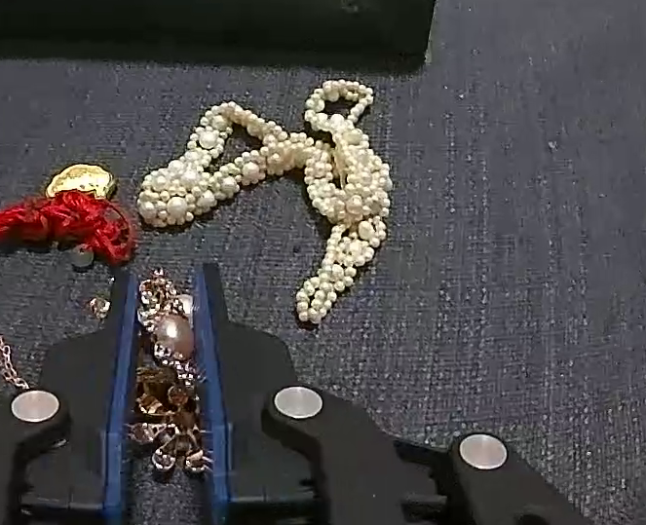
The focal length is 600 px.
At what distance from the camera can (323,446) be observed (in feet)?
0.26

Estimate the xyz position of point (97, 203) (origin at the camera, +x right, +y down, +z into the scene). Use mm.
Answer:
(-61, -15, 153)

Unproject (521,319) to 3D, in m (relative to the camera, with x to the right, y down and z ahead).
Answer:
(0.053, 0.017, 0.153)

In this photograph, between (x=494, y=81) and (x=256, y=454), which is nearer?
(x=256, y=454)

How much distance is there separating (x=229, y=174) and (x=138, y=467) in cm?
8.2

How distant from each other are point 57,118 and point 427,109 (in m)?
0.12

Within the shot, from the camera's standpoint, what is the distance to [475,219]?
168 mm

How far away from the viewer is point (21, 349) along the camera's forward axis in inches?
5.57

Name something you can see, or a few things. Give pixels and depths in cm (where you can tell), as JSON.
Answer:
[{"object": "green box", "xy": [62, 6], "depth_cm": 18.2}, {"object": "pearl brooch", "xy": [171, 345], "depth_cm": 12.4}, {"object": "thin chain", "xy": [2, 361]}]

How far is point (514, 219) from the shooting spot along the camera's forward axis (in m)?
0.17

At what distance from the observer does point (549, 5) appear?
21.9 cm

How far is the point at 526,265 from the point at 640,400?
0.169 ft

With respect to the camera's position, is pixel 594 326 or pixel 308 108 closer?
pixel 594 326

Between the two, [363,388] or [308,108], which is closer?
[363,388]

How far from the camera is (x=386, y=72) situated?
195mm

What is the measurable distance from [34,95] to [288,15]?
94 millimetres

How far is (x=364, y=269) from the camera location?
6.27 inches

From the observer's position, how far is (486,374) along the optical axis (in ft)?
0.48
